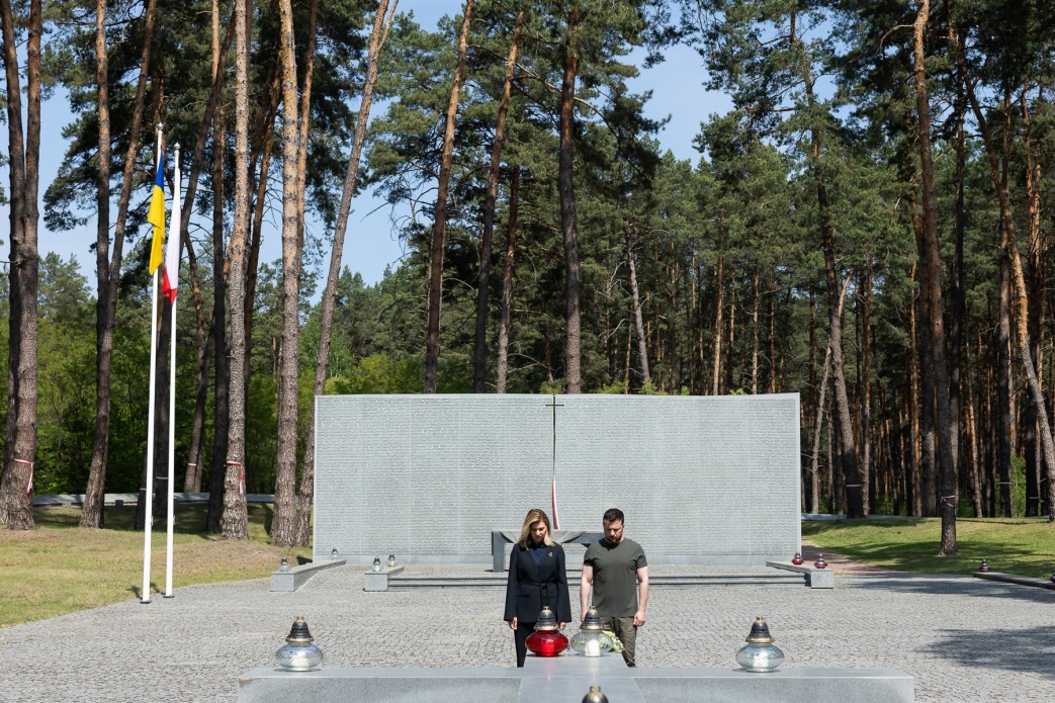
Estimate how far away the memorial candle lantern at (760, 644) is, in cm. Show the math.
Opposite edges: (760, 616), (760, 672)
True size ≈ 30.4 cm
Size in the image = 672 − 616 = 56 px
Focal length ≈ 1140 px
Depth = focal length × true size / size in the image = 1140 × 30.4 / 56 = 618.9 cm
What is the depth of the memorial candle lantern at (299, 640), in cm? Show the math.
Opposite edges: (299, 616), (299, 671)
True size ≈ 30.4 cm
Size in the image = 671 − 616 = 55 px
Depth = focal length × true size / size in the image = 1140 × 30.4 / 55 = 630.1 cm
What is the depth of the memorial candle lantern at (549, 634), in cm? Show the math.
Opposite edges: (550, 608), (528, 650)
True size ≈ 26.7 cm
Size in the image = √((550 − 528)² + (650 − 608)²) = 47 px
Depth = focal length × true size / size in the image = 1140 × 26.7 / 47 = 647.6 cm
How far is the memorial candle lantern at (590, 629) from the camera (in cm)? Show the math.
Opposite edges: (590, 608), (590, 656)
True size ≈ 26.6 cm
Size in the image = 656 − 608 = 48 px
Depth = focal length × true size / size in the image = 1140 × 26.6 / 48 = 631.8 cm
